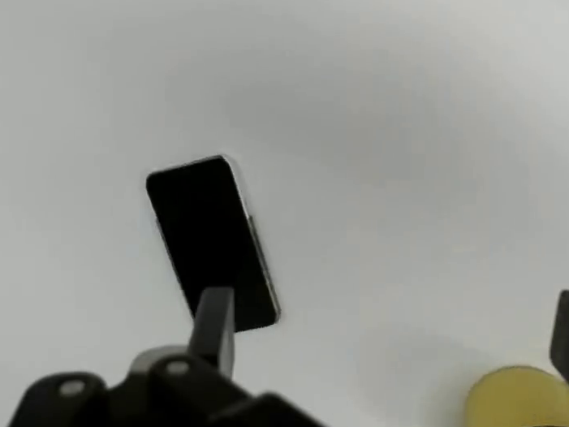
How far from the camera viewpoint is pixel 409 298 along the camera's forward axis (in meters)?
0.48

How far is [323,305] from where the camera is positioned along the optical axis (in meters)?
0.49

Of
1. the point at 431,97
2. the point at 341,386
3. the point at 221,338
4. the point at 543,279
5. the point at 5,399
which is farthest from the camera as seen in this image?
the point at 5,399

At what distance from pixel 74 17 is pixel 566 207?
0.39 meters

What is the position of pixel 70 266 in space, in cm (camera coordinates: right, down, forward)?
(-18.4, 4.6, 50.9)

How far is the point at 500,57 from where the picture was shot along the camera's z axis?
1.357 ft

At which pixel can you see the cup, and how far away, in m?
(521, 405), 0.436 m

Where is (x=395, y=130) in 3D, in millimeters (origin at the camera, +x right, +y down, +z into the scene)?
(81, -60, 438)

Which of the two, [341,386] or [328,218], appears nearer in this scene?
[328,218]

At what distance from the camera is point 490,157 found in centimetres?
43.4

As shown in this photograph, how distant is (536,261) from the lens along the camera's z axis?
0.45 m

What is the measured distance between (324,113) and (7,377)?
1.266 feet

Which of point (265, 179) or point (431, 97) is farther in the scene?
point (265, 179)

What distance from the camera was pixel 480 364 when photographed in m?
0.48

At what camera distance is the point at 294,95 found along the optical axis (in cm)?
44.0

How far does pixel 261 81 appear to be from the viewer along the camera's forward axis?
0.44 meters

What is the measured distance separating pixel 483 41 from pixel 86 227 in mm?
337

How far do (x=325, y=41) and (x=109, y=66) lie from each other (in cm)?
16.3
